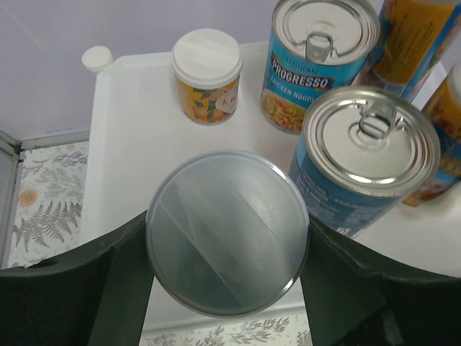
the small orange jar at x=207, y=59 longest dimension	0.091 m
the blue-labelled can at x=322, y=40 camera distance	0.221 m
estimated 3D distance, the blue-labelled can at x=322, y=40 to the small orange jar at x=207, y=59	0.099 m
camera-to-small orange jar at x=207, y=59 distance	0.252 m
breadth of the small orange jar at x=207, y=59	0.058 m
